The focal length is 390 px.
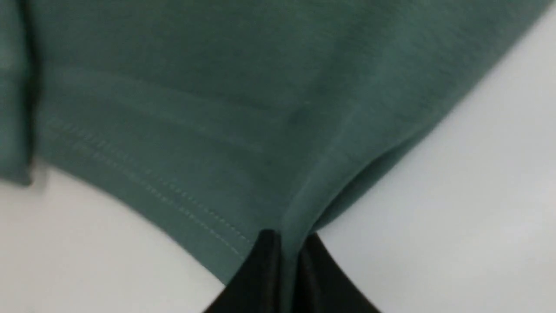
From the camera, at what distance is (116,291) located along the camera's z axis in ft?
0.615

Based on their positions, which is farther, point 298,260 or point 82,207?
point 82,207

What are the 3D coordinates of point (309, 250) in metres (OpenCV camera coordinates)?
(0.008, 0.023, 0.100)

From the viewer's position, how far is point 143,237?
0.170 meters

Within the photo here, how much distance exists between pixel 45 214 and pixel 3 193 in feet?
0.071

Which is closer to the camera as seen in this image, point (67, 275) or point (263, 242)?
point (263, 242)

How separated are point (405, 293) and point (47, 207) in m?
0.156

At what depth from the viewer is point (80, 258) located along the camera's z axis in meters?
0.184

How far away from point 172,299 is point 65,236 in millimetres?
57

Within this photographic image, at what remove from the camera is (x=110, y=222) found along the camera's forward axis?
6.74 inches

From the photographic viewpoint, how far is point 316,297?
7.9cm

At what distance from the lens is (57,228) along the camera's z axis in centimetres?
18.0

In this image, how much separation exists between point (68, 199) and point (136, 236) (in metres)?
0.034

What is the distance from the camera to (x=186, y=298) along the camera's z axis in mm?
178

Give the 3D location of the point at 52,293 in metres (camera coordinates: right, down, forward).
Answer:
(-0.115, 0.067, 0.199)

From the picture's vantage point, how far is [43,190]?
0.174 m

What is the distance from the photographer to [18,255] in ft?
0.630

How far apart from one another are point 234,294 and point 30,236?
0.151m

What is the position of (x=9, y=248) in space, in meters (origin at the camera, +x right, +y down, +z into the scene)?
(-0.131, 0.042, 0.190)

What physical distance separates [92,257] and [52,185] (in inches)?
1.46

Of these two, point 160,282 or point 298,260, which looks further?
point 160,282
